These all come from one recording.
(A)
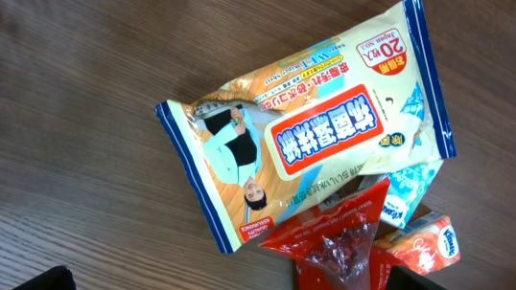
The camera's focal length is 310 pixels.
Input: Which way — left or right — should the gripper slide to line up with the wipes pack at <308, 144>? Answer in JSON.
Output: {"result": "right"}
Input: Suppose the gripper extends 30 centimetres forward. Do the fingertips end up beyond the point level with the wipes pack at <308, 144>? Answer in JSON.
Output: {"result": true}
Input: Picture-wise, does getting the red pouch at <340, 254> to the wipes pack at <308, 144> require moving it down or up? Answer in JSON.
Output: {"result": "up"}
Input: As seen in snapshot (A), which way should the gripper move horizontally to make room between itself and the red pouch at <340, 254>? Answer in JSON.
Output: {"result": "left"}
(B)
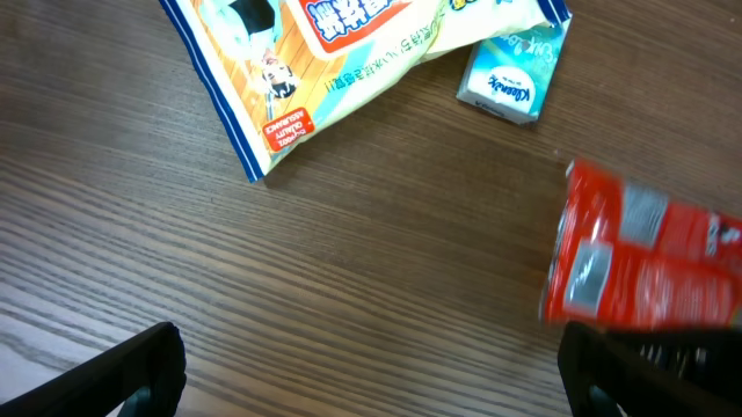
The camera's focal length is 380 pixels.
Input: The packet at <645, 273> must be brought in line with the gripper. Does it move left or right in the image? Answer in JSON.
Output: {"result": "left"}
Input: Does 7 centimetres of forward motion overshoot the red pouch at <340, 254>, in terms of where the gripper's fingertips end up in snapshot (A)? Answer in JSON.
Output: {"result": false}
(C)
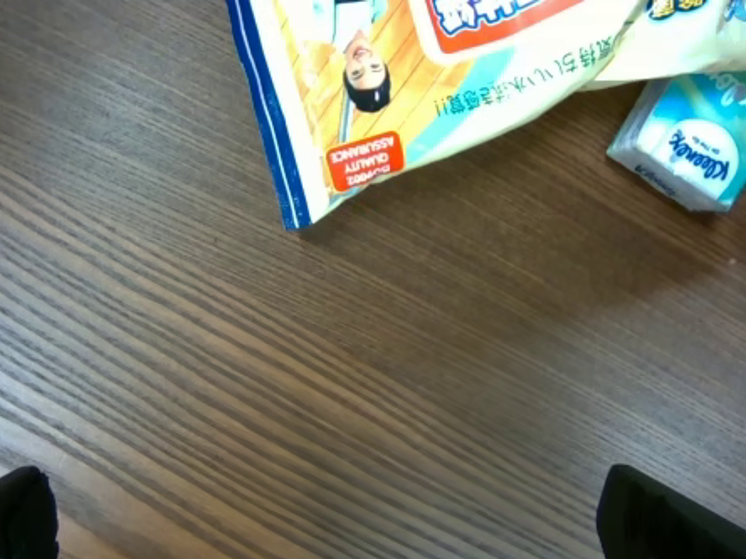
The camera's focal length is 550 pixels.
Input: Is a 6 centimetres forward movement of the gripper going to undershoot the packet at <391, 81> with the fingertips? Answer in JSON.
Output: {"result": true}
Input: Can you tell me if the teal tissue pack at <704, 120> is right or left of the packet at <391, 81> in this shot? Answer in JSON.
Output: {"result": "right"}
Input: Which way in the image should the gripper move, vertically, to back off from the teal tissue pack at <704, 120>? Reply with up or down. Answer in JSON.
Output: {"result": "down"}
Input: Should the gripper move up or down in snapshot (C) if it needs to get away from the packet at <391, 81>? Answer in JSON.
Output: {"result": "down"}
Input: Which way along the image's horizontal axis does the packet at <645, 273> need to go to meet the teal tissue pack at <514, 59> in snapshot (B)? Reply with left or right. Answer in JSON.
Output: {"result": "left"}
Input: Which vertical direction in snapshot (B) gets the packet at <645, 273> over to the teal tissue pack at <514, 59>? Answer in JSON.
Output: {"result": "up"}
